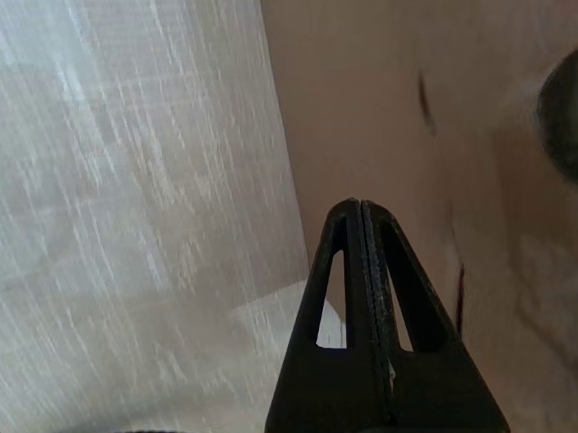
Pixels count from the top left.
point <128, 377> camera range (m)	0.293
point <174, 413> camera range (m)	0.324
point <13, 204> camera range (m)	0.220
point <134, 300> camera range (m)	0.272
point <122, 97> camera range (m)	0.223
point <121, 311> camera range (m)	0.271
